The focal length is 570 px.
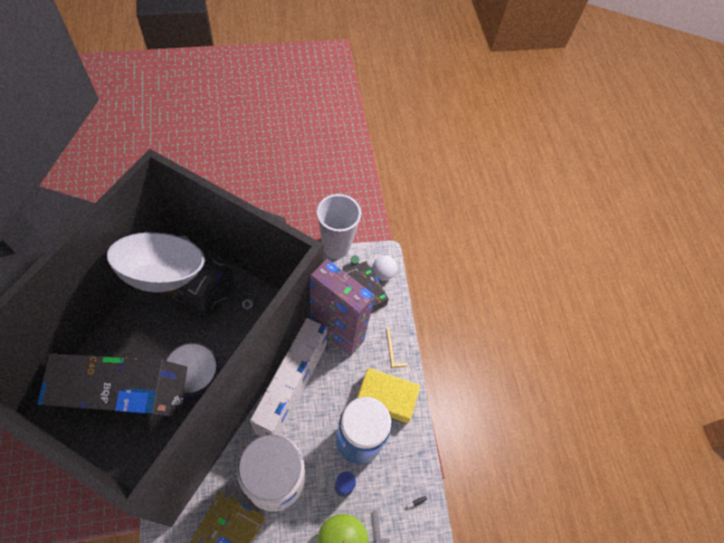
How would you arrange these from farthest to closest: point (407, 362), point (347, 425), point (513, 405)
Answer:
1. point (513, 405)
2. point (407, 362)
3. point (347, 425)

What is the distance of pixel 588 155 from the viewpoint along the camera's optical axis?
241.6 cm

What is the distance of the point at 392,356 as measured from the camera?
0.952 m

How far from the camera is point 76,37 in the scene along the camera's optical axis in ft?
8.176

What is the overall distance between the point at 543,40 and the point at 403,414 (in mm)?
2313

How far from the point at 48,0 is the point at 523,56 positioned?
2.248m

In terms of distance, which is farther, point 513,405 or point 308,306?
point 513,405

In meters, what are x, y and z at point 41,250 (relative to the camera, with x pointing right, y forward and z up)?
(-0.551, 0.985, 0.037)

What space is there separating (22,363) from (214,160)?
0.499 meters

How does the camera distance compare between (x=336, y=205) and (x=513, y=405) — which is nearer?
(x=336, y=205)

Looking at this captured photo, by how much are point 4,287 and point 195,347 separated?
0.346m

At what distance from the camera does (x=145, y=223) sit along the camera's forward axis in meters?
0.909

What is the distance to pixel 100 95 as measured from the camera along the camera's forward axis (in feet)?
3.819

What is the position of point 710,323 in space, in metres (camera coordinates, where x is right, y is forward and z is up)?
(1.273, 2.094, -0.190)

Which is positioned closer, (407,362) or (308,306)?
(308,306)

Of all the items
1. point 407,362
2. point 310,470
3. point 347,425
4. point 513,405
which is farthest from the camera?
point 513,405

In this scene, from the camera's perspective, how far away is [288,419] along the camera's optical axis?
896mm

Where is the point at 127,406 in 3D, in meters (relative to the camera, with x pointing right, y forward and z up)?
(-0.318, 0.777, -0.183)

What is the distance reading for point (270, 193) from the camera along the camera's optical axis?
1.088 metres

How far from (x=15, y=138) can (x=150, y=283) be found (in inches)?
13.57

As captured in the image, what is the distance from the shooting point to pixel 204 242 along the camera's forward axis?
3.278 ft

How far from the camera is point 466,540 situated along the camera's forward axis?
66.74 inches

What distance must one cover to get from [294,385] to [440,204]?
1.523 metres
